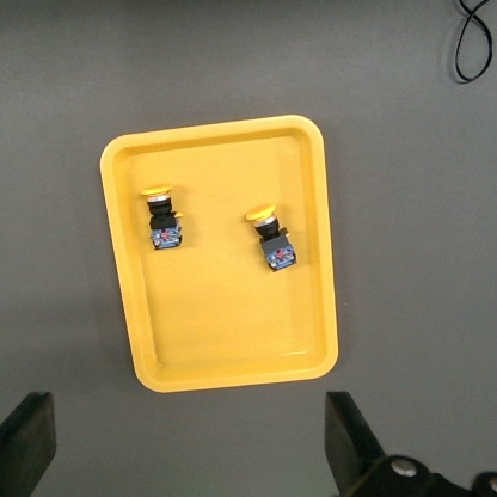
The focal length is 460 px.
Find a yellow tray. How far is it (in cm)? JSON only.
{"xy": [216, 320], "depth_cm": 61.7}
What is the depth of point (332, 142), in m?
0.563
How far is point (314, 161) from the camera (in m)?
0.543
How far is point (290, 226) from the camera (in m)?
0.586
